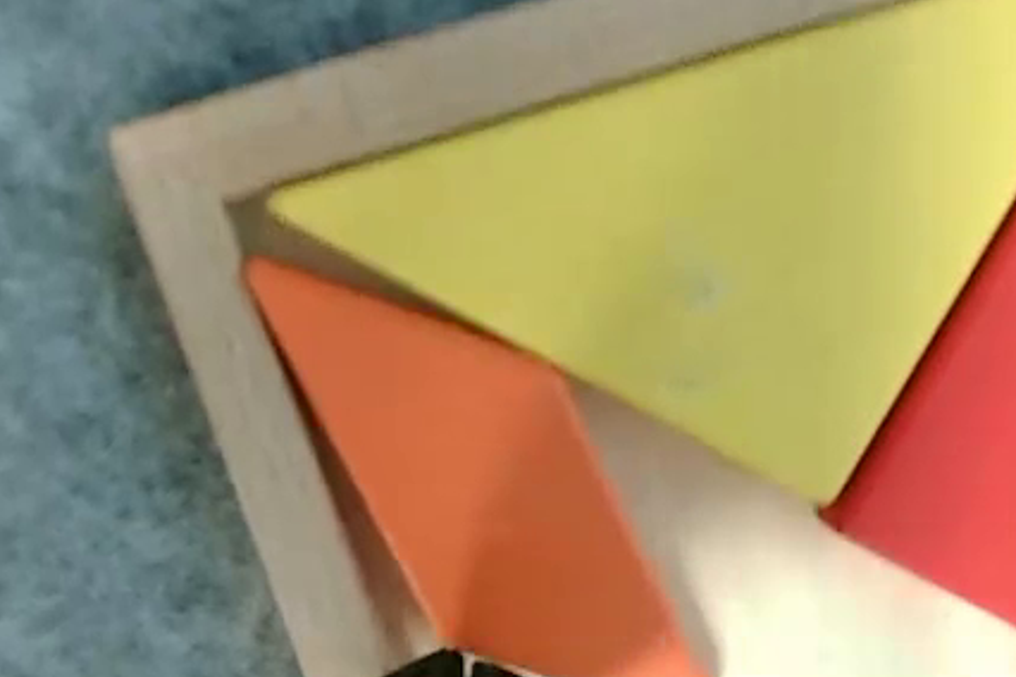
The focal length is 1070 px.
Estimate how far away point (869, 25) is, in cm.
11.0
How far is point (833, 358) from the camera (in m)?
0.116
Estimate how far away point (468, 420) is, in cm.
11.5
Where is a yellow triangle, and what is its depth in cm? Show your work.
Pixel: (752, 270)
Edge pixels: (708, 58), (838, 489)
Size in the image = √((838 - 708)² + (489 - 58)²) = 450 px
Real size ≈ 4.7 cm
Depth = focal length × real size / size in the image = 1070 × 4.7 / 450 = 11.2 cm
